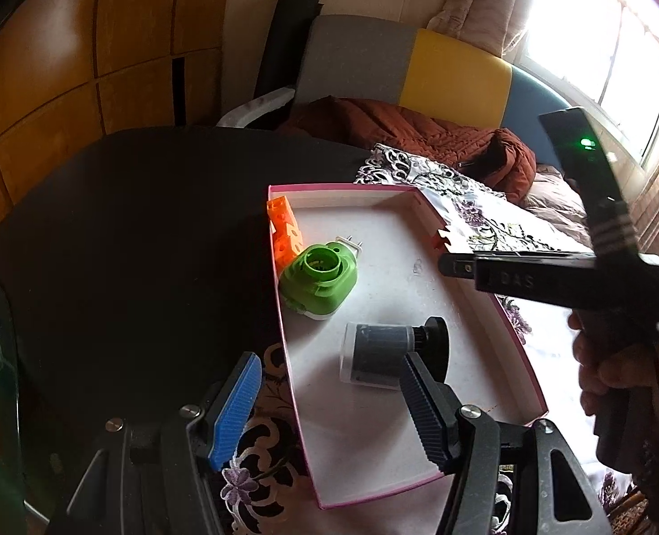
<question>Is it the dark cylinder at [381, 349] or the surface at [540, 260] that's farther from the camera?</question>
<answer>the dark cylinder at [381, 349]</answer>
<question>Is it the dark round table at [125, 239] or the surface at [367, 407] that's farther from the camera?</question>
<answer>the dark round table at [125, 239]</answer>
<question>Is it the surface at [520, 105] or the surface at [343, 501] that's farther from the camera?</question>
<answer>the surface at [520, 105]</answer>
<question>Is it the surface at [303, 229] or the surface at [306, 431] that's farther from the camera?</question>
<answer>the surface at [303, 229]</answer>
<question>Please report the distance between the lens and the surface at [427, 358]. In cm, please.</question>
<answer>roughly 15.9 cm</answer>
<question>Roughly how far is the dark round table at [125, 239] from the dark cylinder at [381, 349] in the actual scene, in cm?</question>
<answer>roughly 29.9 cm</answer>
